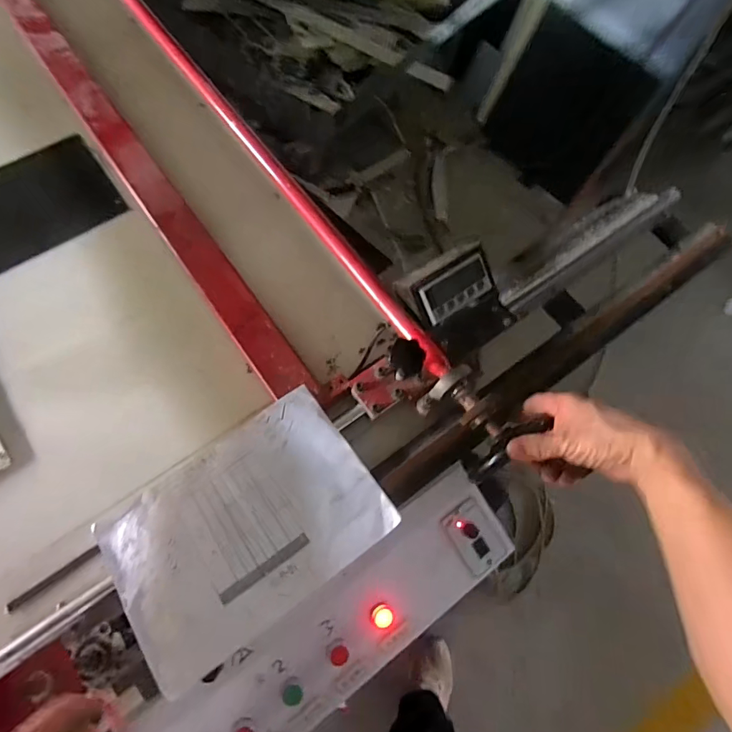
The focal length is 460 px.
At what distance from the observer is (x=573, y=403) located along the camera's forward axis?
47.9 centimetres

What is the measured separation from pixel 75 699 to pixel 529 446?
414 mm

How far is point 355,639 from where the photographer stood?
1.961 ft

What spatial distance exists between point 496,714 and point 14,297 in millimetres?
1612

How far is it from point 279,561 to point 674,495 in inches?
15.38

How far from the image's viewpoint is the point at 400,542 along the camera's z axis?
625mm

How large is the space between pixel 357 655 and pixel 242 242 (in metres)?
0.671

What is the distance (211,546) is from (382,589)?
9.53 inches

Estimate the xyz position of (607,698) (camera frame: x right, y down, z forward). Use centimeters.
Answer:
(64.9, 89.3, 122.8)

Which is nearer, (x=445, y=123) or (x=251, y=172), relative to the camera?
(x=251, y=172)

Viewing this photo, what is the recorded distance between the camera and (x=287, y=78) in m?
1.680

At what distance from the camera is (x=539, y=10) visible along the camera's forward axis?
1.727m

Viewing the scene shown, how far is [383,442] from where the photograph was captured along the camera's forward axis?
0.595 meters

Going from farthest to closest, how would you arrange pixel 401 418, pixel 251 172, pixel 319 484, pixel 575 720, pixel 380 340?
pixel 575 720 → pixel 251 172 → pixel 380 340 → pixel 401 418 → pixel 319 484

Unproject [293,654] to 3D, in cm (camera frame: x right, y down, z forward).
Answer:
(-9.2, 36.9, 58.5)

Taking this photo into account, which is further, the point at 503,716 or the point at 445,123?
the point at 445,123

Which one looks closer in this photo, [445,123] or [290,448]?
[290,448]

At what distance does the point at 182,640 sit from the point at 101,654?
95 millimetres

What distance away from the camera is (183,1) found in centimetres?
161.9

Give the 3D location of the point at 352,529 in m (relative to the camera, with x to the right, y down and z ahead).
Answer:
(-0.015, 0.184, 0.517)

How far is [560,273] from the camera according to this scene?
0.691m

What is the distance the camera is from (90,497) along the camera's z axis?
57.2 centimetres

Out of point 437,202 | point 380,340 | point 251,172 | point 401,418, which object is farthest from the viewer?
point 437,202
